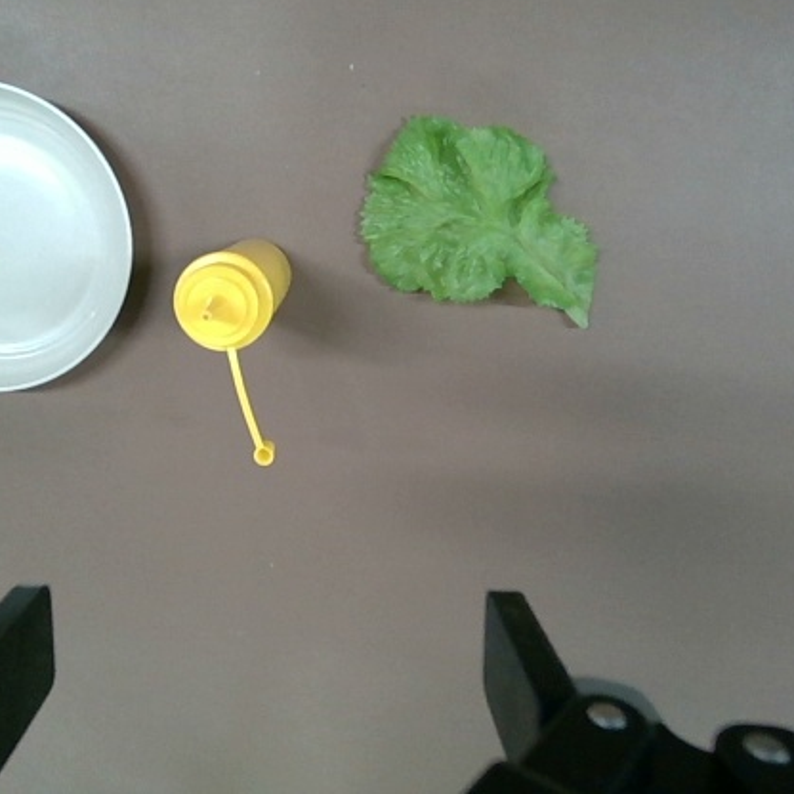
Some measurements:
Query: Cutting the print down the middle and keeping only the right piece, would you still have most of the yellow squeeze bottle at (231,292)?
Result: No
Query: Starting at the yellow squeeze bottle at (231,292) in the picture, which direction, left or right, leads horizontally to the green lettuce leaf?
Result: Right
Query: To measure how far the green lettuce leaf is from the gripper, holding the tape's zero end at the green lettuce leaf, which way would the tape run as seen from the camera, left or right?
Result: Left
